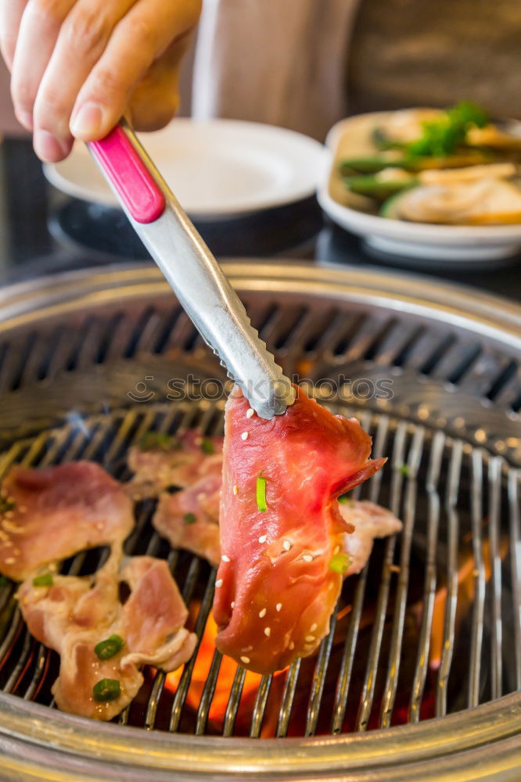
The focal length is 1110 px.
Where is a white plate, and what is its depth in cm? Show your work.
Position in the image: (210, 167)
Edge pixels: (46, 172), (321, 160)
Span in pixels = sqrt((321 - 46)^2 + (172 - 160)^2) = 275 px
True span ≈ 21.3 cm
Distance from the camera = focal length * true span / span in pixels = 1110 * 21.3 / 275 = 86.0 cm
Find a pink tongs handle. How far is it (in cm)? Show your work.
Position in the image: (129, 176)
Edge pixels: (105, 136), (156, 219)
Span in pixels = sqrt((156 - 105)^2 + (219 - 136)^2) = 97 px
True span ≈ 4.2 cm
Distance from the camera = focal length * true span / span in pixels = 1110 * 4.2 / 97 = 48.1 cm
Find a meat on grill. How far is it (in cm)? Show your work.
Position in the image: (284, 532)
Edge pixels: (263, 673), (303, 392)
Span in pixels = sqrt((303 - 263)^2 + (673 - 392)^2) = 284 px
True span ≈ 11.9 cm
Distance from the camera = focal length * true span / span in pixels = 1110 * 11.9 / 284 = 46.5 cm
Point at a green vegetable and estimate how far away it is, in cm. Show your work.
Position in the image: (447, 131)
Edge pixels: (407, 156), (482, 109)
Span in pixels = sqrt((482 - 407)^2 + (156 - 109)^2) = 89 px
True span ≈ 6.8 cm
Distance from the camera = focal length * true span / span in pixels = 1110 * 6.8 / 89 = 84.8 cm
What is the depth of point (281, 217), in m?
0.805
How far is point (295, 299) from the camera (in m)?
0.669
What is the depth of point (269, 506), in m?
0.466
